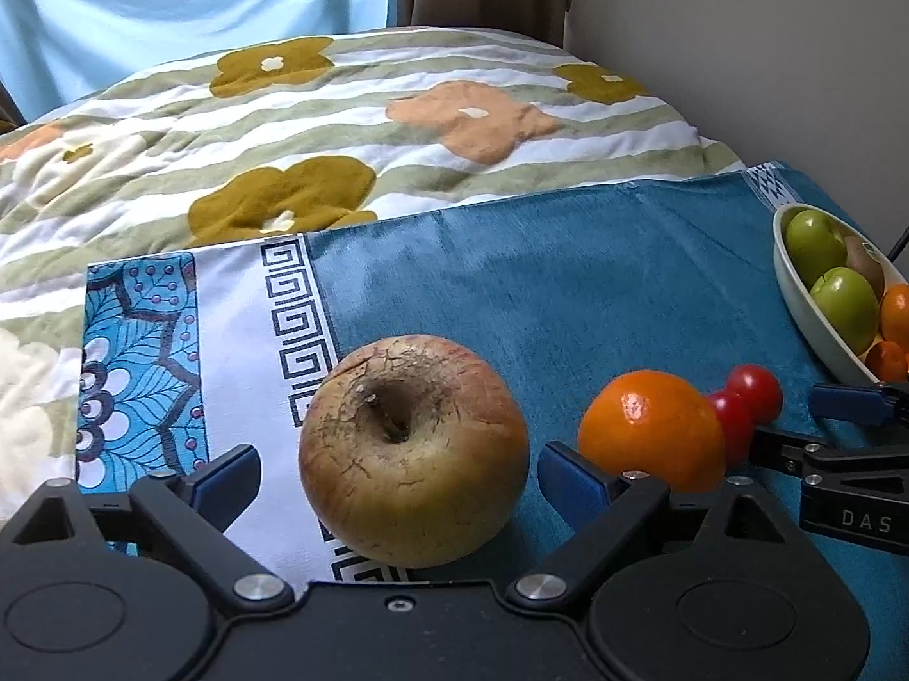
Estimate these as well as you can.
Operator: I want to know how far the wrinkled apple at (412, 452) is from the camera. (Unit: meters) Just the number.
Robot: 0.127
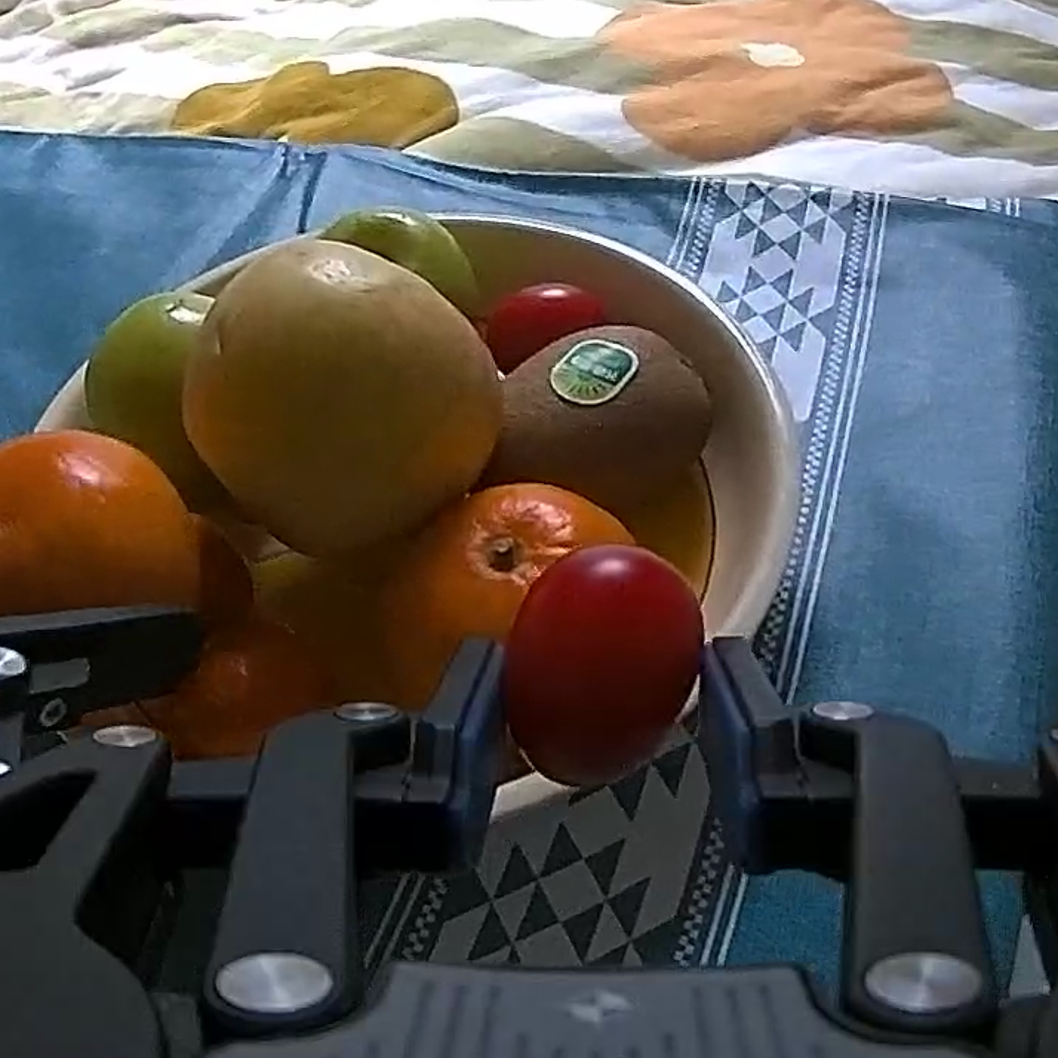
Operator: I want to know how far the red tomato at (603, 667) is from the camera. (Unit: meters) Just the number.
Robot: 0.135
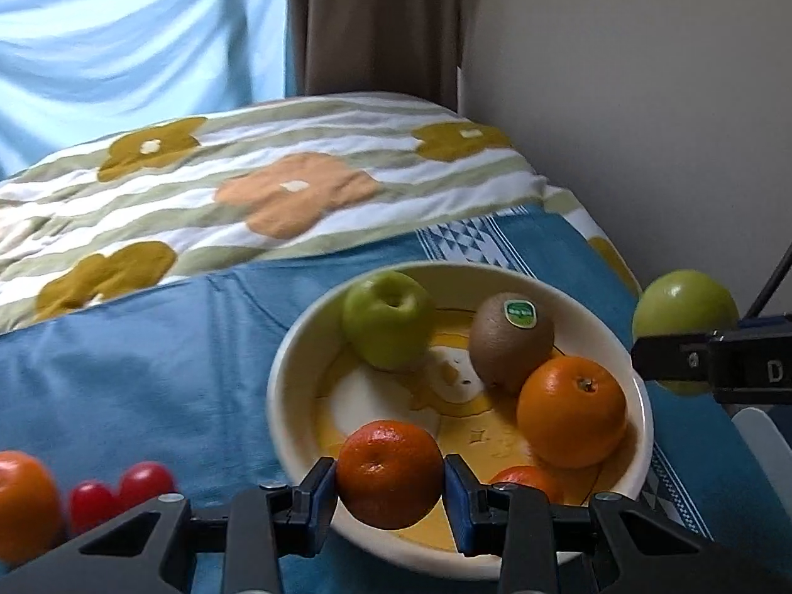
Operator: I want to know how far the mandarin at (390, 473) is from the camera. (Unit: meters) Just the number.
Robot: 0.133
